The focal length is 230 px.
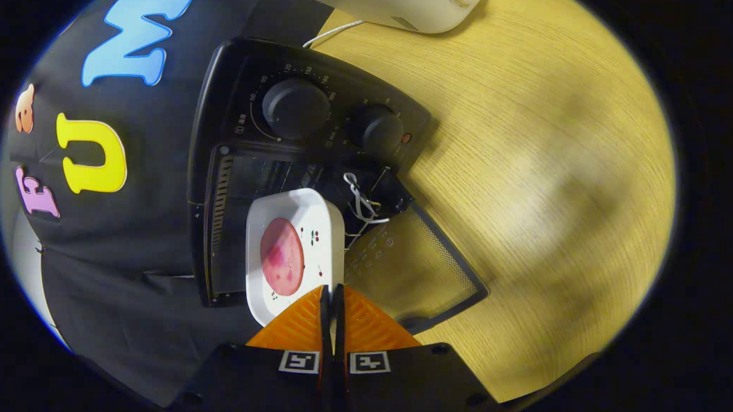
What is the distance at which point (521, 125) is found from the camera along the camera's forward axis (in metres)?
0.143

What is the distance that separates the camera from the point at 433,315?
0.185 meters

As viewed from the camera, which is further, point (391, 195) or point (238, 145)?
point (391, 195)

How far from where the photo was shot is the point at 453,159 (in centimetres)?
19.5

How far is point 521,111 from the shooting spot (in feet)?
0.461

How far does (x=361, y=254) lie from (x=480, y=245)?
147 millimetres

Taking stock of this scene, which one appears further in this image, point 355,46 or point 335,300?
point 355,46

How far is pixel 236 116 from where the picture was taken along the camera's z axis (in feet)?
0.337

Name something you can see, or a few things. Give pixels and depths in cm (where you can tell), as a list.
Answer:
- tabletop (553, 182)
- oven (234, 147): 11.5 cm
- plate (319, 218)
- pink slice (282, 255)

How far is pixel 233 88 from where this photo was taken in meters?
0.091

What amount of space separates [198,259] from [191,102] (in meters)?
0.483

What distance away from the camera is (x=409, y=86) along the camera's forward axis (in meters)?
0.230

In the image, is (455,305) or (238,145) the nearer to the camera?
(238,145)

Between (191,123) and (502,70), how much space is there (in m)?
0.631

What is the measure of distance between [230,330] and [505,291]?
2.704 feet

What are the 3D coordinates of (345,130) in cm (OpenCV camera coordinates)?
(-1.4, -6.0, 14.9)

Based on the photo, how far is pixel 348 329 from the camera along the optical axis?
94 mm

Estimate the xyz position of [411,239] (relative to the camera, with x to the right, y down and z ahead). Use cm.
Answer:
(4.4, 3.8, 22.1)
